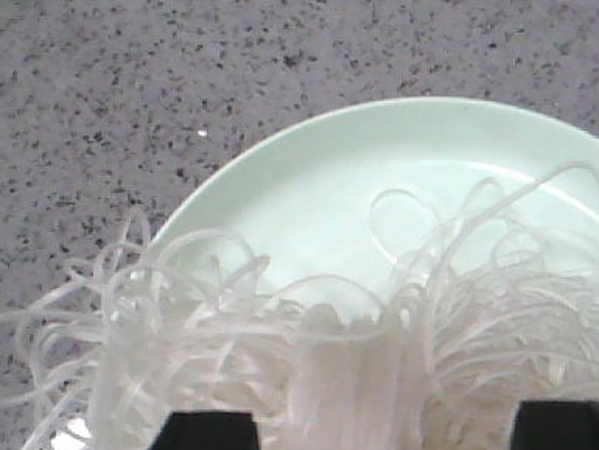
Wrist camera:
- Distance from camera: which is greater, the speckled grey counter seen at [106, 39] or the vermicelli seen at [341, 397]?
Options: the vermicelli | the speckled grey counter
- the speckled grey counter
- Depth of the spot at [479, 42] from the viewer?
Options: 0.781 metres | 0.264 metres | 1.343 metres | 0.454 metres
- 0.264 metres
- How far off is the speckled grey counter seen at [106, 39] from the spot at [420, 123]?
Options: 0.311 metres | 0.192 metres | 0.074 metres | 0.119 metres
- 0.119 metres
